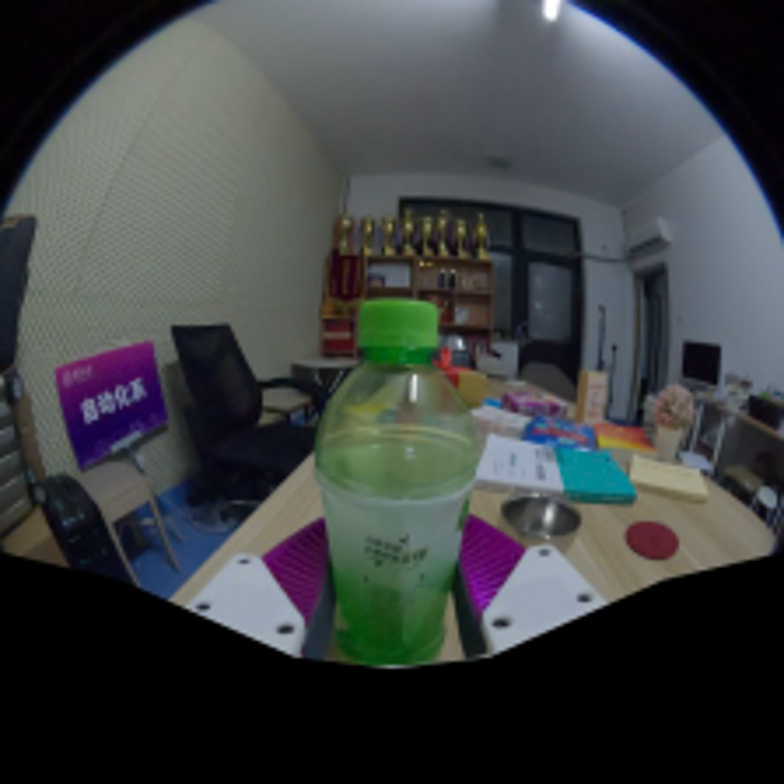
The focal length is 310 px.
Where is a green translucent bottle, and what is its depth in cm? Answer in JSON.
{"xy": [397, 446], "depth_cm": 8.0}
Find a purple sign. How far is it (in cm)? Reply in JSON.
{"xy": [134, 397], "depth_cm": 96.5}
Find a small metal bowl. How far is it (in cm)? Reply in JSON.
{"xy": [537, 519], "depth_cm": 25.3}
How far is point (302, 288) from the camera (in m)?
2.48
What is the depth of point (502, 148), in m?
2.17
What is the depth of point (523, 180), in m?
2.75
